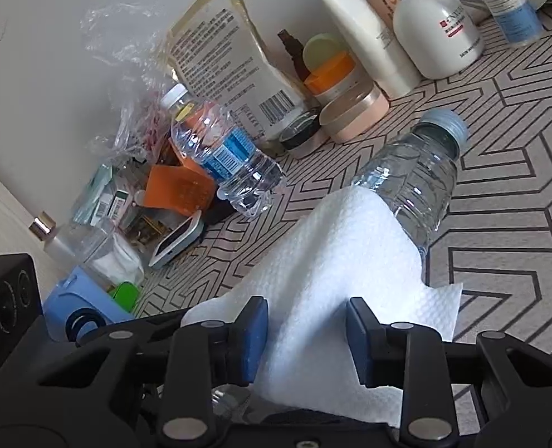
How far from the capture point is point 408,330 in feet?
0.306

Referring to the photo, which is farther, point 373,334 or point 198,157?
point 198,157

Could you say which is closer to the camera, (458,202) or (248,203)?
(458,202)

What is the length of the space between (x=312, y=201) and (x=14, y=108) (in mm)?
819

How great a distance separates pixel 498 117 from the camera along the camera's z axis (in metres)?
0.249

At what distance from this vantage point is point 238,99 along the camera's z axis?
0.500 metres

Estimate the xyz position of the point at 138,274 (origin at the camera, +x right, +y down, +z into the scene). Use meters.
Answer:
(-0.194, 0.071, 0.560)

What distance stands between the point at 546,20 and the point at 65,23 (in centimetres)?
75.1

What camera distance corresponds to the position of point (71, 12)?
615mm

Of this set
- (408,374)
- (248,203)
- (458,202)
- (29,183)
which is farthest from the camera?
(29,183)

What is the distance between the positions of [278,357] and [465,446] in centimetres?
8.0

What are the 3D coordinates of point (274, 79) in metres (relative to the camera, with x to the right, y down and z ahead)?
(-0.003, -0.171, 0.472)

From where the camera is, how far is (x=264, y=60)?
18.22 inches

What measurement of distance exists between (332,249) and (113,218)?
1.852ft

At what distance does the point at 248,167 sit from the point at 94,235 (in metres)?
0.286

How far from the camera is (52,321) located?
36.8cm

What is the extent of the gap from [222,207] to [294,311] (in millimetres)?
381

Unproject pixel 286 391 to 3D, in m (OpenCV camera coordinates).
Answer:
(0.003, 0.055, 0.129)

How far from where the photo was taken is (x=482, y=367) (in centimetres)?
7.7

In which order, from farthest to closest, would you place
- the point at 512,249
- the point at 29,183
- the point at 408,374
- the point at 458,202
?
the point at 29,183
the point at 458,202
the point at 512,249
the point at 408,374

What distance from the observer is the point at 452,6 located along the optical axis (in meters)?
0.315

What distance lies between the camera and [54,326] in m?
0.370
